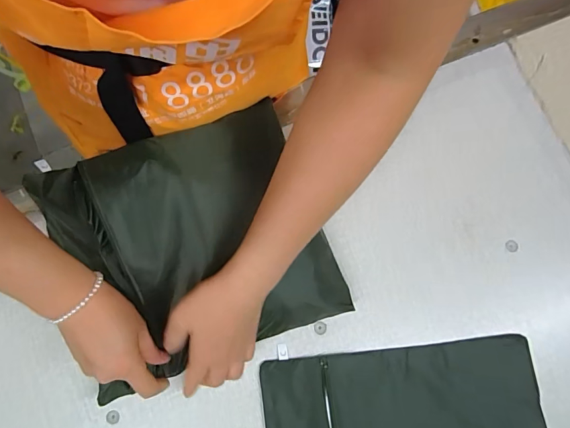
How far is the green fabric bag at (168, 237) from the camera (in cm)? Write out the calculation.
Opposite edges: (38, 208), (283, 133)
Real size ≈ 26.3 cm
Size in the image = √((283 − 38)² + (208 − 133)²) = 256 px
Focal length ≈ 380 px
Distance from the camera = focal length × real size ÷ size in the image = 380 × 26.3 ÷ 256 = 39.0 cm
